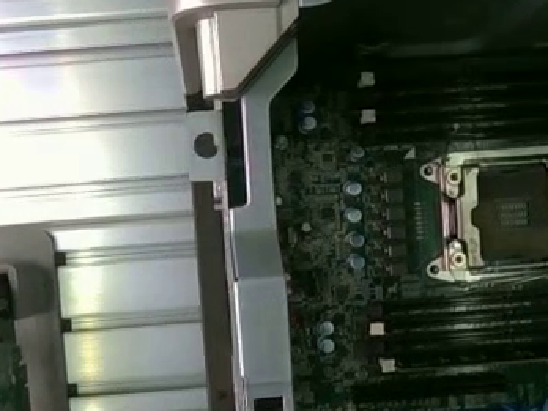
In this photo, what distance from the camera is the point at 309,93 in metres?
0.357

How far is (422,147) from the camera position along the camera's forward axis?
0.362 m

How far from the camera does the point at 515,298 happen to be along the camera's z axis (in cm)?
36.0

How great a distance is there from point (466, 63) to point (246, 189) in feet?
0.661

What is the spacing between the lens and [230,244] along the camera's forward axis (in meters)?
0.213

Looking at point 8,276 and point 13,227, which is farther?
point 13,227

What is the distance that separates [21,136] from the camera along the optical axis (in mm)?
362

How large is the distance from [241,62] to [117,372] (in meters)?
0.225

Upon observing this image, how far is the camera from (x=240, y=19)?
0.209 metres

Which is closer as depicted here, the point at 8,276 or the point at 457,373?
the point at 8,276

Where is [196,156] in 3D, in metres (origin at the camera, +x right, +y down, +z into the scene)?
(-0.027, -0.017, 0.218)

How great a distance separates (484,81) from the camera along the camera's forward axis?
14.41 inches

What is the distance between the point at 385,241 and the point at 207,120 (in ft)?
0.559

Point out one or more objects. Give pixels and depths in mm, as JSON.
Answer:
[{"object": "CPU socket", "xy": [514, 211], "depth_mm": 363}]

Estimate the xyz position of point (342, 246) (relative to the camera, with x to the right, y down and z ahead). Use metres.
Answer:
(0.038, 0.024, 0.355)

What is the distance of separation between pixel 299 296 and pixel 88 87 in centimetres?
17.4

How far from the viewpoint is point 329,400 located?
0.350m
